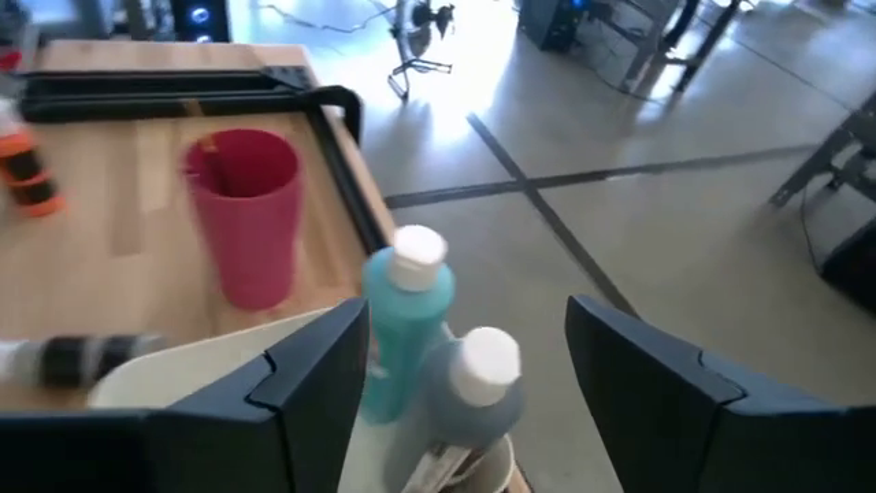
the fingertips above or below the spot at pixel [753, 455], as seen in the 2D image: above
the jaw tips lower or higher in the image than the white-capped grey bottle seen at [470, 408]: higher
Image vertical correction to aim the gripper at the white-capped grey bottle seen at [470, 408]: down
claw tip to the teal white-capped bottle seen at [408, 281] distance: 11.5 cm
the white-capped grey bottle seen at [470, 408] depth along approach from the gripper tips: 5.5 cm
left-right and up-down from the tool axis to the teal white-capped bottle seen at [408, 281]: left: 2.4 cm; down: 4.1 cm
